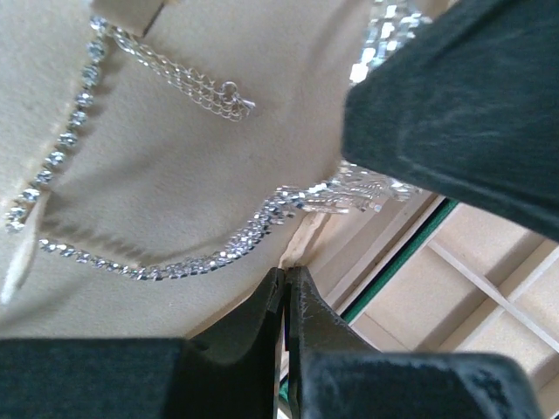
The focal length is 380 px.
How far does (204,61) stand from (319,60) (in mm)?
31

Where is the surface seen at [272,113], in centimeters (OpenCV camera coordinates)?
(-0.2, -2.3, 9.1)

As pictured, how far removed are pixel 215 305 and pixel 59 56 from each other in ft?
0.314

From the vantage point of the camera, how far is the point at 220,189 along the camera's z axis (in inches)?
3.86

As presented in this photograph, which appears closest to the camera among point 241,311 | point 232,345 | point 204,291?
point 232,345

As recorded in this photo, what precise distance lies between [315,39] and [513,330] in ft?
0.477

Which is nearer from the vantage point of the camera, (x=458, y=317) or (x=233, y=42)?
(x=233, y=42)

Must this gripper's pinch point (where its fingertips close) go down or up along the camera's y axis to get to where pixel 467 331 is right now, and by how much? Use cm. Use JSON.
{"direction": "down", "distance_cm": 2.7}

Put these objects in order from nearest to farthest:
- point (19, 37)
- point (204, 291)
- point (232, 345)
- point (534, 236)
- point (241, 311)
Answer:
point (19, 37) → point (232, 345) → point (241, 311) → point (204, 291) → point (534, 236)

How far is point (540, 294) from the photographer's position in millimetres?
148

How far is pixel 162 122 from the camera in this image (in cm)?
7.4

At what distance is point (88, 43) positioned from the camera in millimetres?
58

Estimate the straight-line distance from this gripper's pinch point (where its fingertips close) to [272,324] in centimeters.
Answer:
5.9

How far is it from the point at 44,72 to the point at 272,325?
0.066m

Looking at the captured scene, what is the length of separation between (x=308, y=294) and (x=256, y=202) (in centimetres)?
3.1

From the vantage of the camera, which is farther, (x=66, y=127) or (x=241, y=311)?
(x=241, y=311)

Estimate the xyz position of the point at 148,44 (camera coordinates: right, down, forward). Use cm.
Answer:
(-2.1, -2.7, 6.3)

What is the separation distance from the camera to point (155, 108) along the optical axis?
71 millimetres

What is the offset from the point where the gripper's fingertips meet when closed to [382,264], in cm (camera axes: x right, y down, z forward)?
(3.8, -0.3, 0.8)

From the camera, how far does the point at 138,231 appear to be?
90 millimetres

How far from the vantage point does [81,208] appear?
7.6cm

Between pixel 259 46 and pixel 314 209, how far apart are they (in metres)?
0.062

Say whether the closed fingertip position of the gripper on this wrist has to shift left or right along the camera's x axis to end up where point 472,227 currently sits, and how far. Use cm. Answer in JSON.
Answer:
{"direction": "right", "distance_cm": 7.8}

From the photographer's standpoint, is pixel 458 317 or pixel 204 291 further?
pixel 458 317

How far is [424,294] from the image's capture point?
164 mm

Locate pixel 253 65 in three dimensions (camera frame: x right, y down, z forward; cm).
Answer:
(-0.5, -3.0, 7.9)

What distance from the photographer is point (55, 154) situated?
0.215 ft
